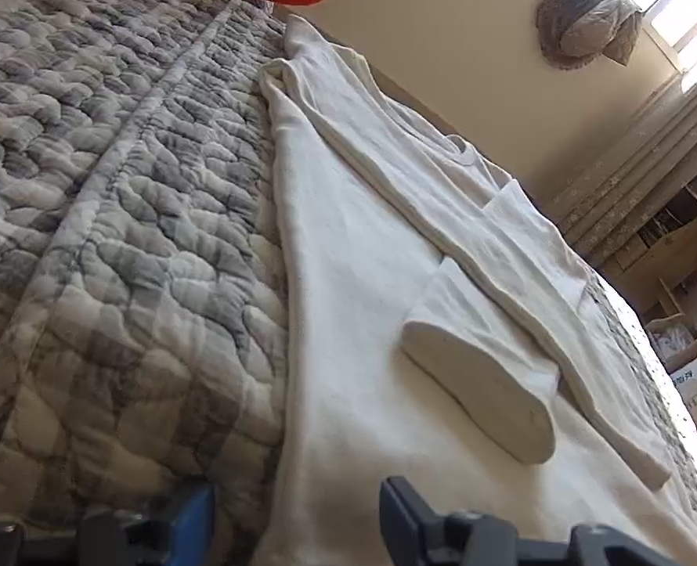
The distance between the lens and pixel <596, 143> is 252 cm.
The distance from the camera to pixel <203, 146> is 25 cm.
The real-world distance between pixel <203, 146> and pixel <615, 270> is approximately 262 cm.
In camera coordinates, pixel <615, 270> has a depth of 252 cm.
